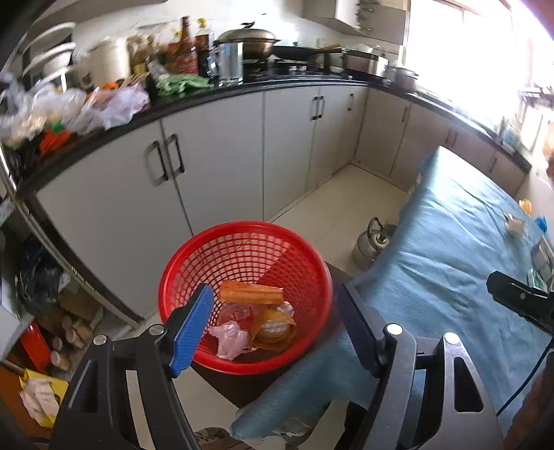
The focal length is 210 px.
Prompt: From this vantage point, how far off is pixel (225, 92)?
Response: 53.1 cm

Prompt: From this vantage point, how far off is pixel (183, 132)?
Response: 51.6 cm

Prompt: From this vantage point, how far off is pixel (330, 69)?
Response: 131.4 cm

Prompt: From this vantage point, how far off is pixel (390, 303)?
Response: 15.4 cm

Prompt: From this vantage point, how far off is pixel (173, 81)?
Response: 48.0 cm

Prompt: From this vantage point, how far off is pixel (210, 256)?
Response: 31.3 cm

